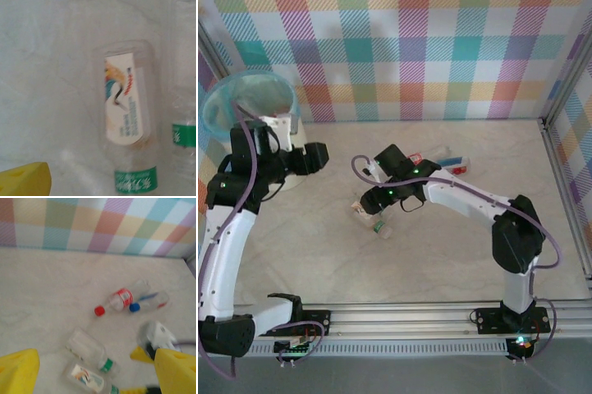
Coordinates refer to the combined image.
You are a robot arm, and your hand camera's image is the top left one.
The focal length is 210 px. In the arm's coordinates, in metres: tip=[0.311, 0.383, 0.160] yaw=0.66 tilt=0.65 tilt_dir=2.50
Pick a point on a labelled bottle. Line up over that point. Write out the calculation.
Labelled bottle: pixel (126, 125)
Going straight down, the gripper lands at: (153, 151)
Gap right in the picture ≈ -0.021 m
Gap up in the picture ≈ 0.023 m
Picture right, in the arm's axes = (cos(yaw), sin(yaw)) = (cos(0.66), sin(0.66)) = (0.790, 0.613)
Picture up, in the arm's axes = (-sin(yaw), cos(yaw)) = (-0.613, 0.790)
Move = gap right × picture right + gap up × picture up = -0.021 × (0.790, 0.613) + 0.023 × (-0.613, 0.790) = (-0.031, 0.005) m
Target = tip + move = (0.311, 0.383) + (-0.031, 0.005) = (0.280, 0.388) m
Distance to move = √((-0.031)² + 0.005²) = 0.031 m
Lined up before moving (within 0.02 m)? 0.031 ≥ 0.02, so no
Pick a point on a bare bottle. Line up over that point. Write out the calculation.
Bare bottle: pixel (195, 70)
Going straight down, the gripper lands at: (153, 151)
Gap right in the picture ≈ 0.037 m
Gap up in the picture ≈ 0.065 m
Picture right, in the arm's axes = (cos(yaw), sin(yaw)) = (cos(0.66), sin(0.66)) = (0.790, 0.613)
Picture up, in the arm's axes = (-sin(yaw), cos(yaw)) = (-0.613, 0.790)
Move = gap right × picture right + gap up × picture up = 0.037 × (0.790, 0.613) + 0.065 × (-0.613, 0.790) = (-0.011, 0.074) m
Target = tip + move = (0.311, 0.383) + (-0.011, 0.074) = (0.300, 0.457) m
Distance to move = √((-0.011)² + 0.074²) = 0.075 m
Lined up before moving (within 0.02 m)? 0.075 ≥ 0.02, so no
